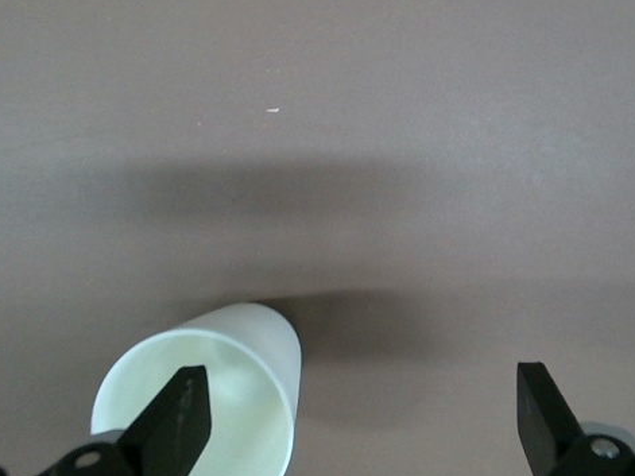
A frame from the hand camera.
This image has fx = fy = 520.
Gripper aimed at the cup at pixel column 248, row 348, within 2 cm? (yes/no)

no

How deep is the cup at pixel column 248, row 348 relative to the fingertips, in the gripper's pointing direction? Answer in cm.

3 cm

